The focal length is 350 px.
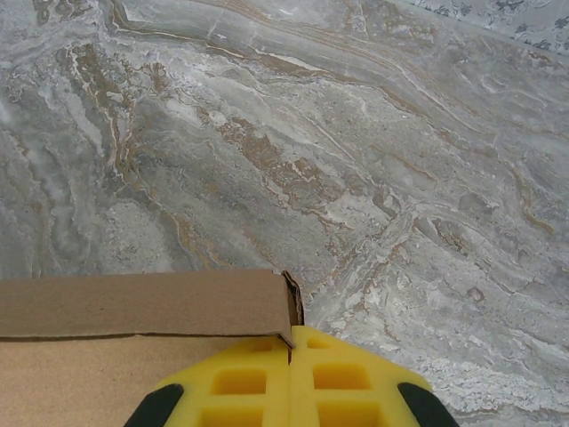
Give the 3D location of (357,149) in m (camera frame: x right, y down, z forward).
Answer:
(0.065, -0.058, 0.312)

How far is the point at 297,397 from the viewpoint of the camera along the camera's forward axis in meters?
0.060

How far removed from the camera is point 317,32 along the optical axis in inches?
13.47

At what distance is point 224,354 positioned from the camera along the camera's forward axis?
76 mm

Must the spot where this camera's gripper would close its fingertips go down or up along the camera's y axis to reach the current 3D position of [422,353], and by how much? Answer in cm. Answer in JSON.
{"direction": "down", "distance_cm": 7.4}

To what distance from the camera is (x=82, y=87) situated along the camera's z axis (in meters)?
0.308

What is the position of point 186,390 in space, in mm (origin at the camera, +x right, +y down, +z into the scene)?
(-18, 32, 63)

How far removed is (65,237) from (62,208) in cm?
2.5

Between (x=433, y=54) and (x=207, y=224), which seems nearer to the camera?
(x=207, y=224)

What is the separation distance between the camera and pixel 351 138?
0.315m

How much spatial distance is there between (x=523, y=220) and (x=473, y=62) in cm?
16.5

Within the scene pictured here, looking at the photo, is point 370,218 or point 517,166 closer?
point 370,218

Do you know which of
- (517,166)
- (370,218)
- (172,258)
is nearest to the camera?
(172,258)

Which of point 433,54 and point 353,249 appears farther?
point 433,54

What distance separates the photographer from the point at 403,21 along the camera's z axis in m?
0.354

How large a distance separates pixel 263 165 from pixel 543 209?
255 millimetres

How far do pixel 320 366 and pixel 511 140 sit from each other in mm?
345

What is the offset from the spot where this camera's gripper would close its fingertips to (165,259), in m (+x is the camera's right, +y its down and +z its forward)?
(-0.096, 0.001, 0.182)

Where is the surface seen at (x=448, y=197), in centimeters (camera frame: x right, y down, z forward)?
(14.5, -1.5, 30.7)

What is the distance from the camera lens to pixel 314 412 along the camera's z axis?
0.184 ft

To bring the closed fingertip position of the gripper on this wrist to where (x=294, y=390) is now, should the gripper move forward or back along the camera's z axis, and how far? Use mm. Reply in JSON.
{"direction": "back", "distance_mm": 31}

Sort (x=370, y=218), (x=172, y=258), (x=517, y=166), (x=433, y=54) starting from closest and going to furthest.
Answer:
(x=172, y=258) → (x=370, y=218) → (x=517, y=166) → (x=433, y=54)

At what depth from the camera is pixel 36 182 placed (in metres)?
0.283

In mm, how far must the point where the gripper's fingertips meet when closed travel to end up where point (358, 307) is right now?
196

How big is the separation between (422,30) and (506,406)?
1.143ft

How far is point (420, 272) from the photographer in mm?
287

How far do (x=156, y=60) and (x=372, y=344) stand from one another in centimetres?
31.3
